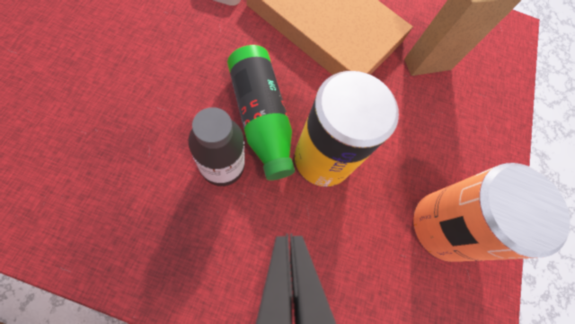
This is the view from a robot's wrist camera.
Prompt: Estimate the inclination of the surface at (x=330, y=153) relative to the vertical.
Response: about 0°

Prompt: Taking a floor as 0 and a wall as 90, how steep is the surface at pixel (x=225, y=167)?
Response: about 89°

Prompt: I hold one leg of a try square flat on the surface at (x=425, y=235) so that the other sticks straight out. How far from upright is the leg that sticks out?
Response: about 90°

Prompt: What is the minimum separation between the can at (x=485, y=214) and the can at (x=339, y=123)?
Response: about 0.081m

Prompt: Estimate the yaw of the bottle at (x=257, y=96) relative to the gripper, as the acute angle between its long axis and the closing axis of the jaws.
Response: about 76°

